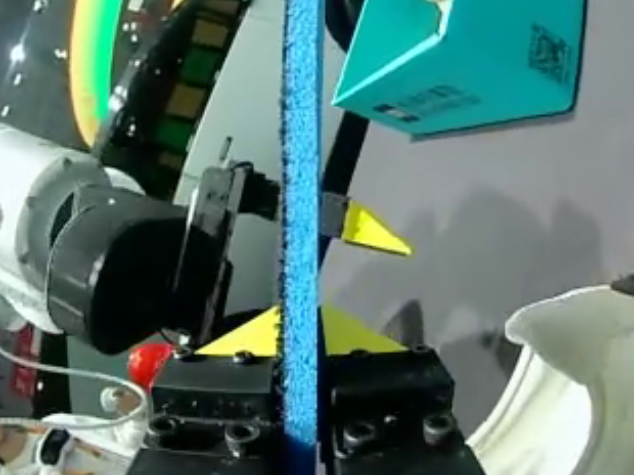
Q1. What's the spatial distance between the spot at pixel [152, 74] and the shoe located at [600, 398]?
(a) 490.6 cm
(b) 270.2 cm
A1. b

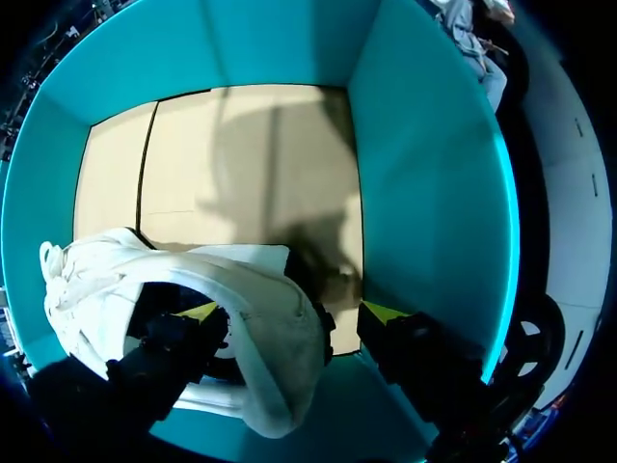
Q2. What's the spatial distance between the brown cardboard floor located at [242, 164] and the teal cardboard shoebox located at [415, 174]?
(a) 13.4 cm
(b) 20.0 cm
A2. a

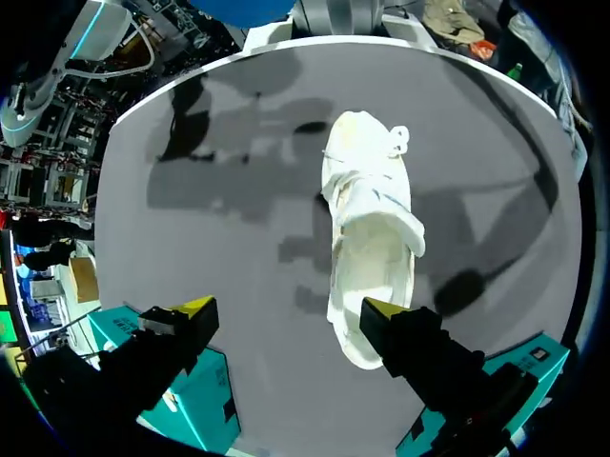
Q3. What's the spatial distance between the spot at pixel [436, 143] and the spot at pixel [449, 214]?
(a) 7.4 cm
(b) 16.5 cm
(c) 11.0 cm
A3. c

